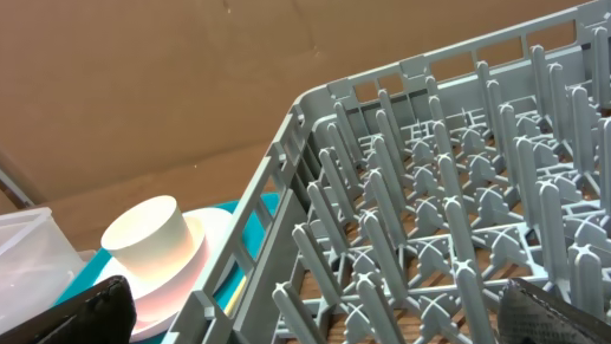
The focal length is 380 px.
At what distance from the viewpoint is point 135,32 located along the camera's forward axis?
2.066ft

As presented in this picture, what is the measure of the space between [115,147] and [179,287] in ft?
1.737

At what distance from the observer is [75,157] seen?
83.5 cm

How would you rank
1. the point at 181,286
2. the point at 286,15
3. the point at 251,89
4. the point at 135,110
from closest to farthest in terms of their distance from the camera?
the point at 181,286, the point at 286,15, the point at 251,89, the point at 135,110

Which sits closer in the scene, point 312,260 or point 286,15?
point 312,260

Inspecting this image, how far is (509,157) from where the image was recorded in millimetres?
314

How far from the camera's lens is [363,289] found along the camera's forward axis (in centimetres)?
22.1

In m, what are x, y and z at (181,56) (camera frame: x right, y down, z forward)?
(-0.207, -0.194, 0.638)

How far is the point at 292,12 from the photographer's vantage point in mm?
558

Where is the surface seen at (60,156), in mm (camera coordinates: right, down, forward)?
(-533, -34, 843)

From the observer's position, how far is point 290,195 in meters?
0.384

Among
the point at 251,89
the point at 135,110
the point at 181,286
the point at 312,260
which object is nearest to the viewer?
the point at 312,260

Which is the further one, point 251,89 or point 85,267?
point 251,89

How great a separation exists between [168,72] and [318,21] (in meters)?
0.281

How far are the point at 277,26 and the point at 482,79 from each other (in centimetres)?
30.9

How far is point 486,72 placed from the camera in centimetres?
42.0

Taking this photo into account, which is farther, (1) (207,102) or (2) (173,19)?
(1) (207,102)

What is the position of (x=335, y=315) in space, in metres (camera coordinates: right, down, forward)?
(0.024, 0.114, 0.311)

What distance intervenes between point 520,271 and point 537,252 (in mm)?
18

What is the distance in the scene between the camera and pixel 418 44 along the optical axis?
0.547 meters

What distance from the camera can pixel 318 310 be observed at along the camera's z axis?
1.026 feet

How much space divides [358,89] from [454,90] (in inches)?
4.71

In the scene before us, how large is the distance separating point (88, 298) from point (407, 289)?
0.790 feet
